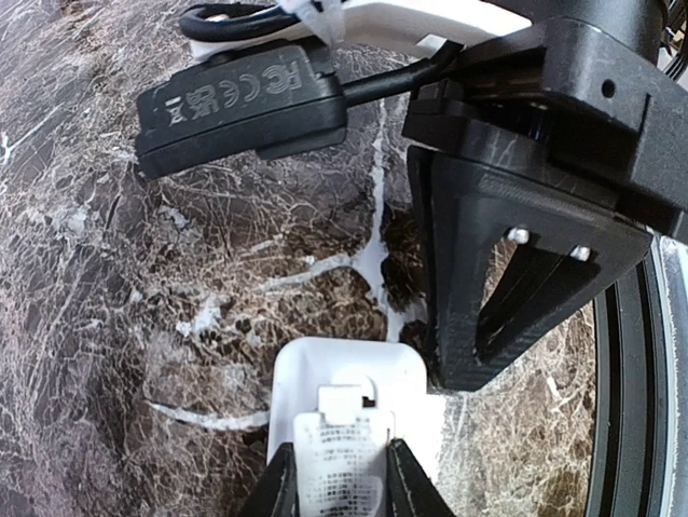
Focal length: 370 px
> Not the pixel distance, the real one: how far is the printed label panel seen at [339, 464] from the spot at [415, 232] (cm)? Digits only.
9.9
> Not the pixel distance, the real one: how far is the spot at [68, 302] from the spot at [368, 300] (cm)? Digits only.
12.4
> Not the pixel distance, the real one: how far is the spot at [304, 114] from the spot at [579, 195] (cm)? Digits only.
6.5
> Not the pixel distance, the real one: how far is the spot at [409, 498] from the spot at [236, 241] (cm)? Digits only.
11.2
